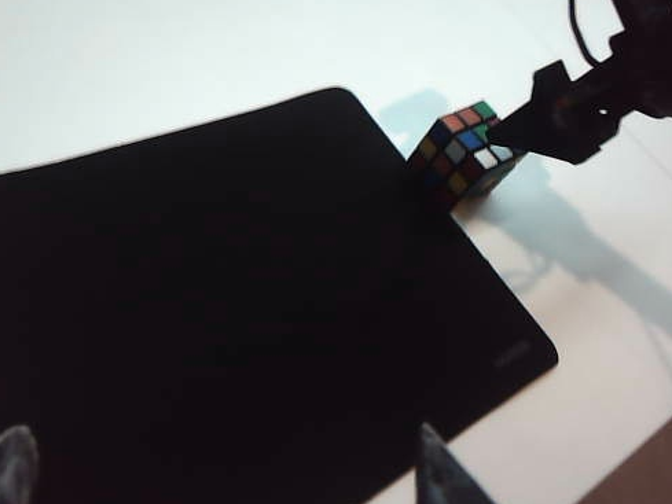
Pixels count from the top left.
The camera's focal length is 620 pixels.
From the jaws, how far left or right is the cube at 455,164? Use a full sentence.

With respect to the gripper tips, the lateral displacement of the cube at 455,164 is 14.0cm to the right.

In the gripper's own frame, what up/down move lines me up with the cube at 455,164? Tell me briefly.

The gripper should go 12.8cm down.

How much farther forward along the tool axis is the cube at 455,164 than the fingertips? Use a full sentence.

The axial distance from the jaws to the cube at 455,164 is 37.5cm.

